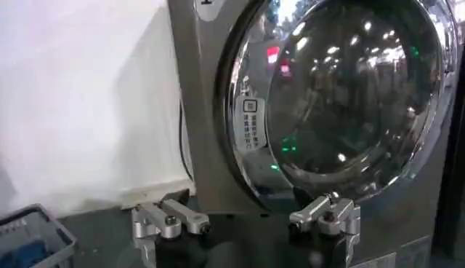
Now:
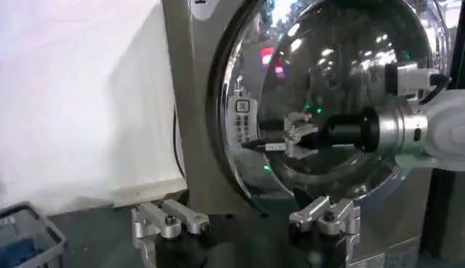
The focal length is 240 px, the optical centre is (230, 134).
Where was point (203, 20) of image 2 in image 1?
[209, 20]
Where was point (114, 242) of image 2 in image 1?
[123, 243]
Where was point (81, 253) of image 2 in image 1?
[90, 254]
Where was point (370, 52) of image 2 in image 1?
[377, 49]
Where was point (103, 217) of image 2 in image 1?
[111, 219]
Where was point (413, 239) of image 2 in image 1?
[425, 239]
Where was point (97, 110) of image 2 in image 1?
[104, 113]
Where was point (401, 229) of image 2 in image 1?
[412, 227]
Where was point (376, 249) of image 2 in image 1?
[388, 248]
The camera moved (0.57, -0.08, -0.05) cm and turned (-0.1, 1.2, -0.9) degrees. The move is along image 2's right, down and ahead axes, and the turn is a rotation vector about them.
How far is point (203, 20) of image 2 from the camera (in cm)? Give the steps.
Match in image 1: (209, 20)
Lens distortion: small
Without the rotation = (209, 20) rotated by (0.1, -1.2, 0.9) degrees = (206, 19)
Disparity in x = 206 - 203 = 3 px, too small to triangulate
Estimated depth ≈ 48.3 cm
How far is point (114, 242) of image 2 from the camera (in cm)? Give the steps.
Match in image 1: (123, 243)
Lens distortion: small
Without the rotation = (123, 243) rotated by (0.1, -1.2, 0.9) degrees = (115, 242)
Disparity in x = 115 - 114 = 1 px, too small to triangulate
Estimated depth ≈ 101.8 cm
